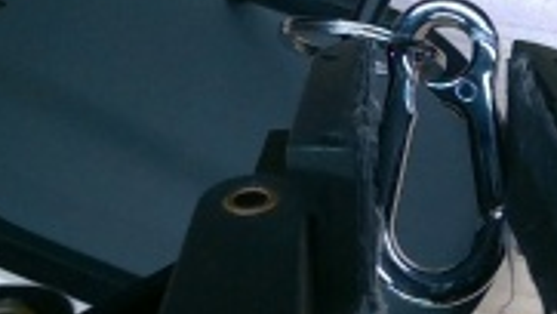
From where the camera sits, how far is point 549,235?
0.262 feet

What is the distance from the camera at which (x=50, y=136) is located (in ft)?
1.08

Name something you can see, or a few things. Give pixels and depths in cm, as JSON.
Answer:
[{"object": "carabiner", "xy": [438, 167], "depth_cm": 28.5}]

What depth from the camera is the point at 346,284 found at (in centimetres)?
8.0

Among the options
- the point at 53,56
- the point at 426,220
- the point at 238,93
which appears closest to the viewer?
the point at 426,220

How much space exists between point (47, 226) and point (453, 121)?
0.19 metres

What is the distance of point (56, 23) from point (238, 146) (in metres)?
0.11

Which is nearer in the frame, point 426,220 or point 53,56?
point 426,220

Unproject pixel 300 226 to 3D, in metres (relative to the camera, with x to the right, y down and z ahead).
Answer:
(0.003, 0.007, 0.071)

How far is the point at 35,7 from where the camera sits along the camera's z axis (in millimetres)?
334

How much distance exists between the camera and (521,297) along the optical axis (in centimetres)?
27.9

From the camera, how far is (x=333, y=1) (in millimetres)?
292

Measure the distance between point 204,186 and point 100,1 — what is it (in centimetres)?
10.2

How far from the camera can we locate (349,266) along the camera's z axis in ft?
0.26

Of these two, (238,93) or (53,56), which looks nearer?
(238,93)

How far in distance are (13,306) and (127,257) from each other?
0.837ft

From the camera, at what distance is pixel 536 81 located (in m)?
0.09

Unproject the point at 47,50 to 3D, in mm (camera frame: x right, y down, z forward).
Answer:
(-106, -51, 331)
